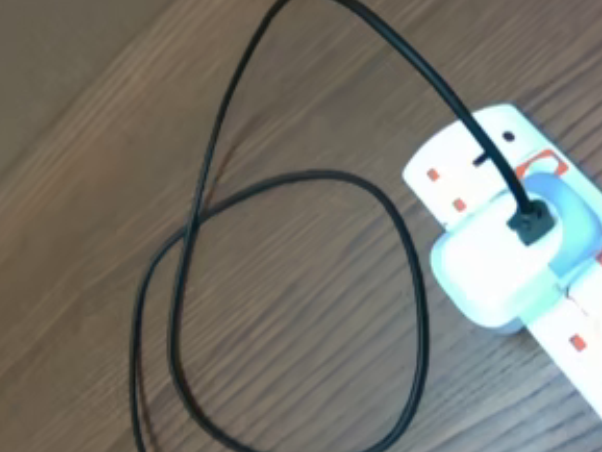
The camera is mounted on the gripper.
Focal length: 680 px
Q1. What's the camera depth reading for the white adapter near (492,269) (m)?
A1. Approximately 0.290m.

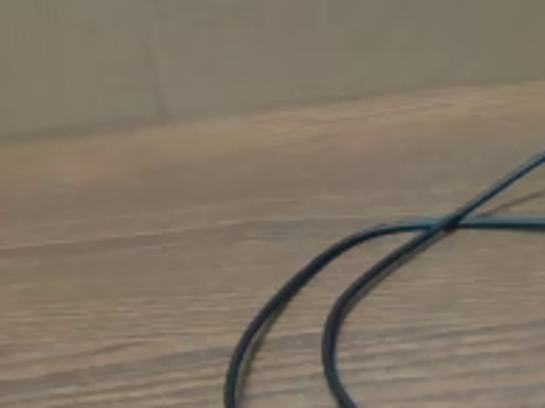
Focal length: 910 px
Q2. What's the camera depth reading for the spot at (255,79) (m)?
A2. Approximately 0.641m.

